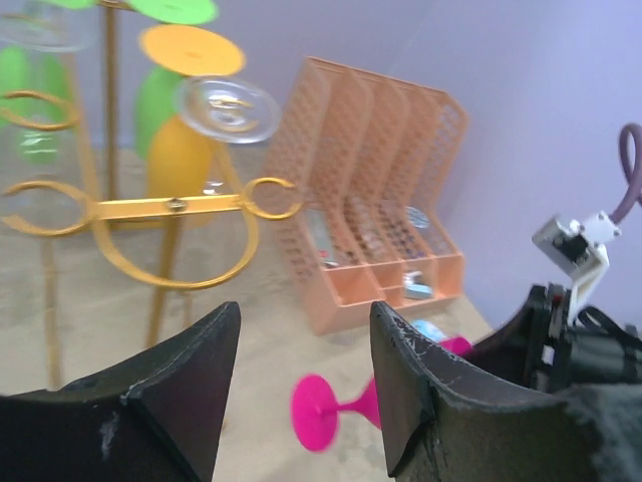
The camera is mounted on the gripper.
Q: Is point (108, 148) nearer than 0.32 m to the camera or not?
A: No
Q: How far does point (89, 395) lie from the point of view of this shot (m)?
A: 0.065 m from the camera.
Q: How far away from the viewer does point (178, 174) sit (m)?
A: Depth: 0.351 m.
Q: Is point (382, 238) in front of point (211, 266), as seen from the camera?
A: No
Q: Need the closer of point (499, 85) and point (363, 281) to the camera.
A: Looks like point (363, 281).
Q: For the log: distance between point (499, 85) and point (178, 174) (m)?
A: ~0.666 m
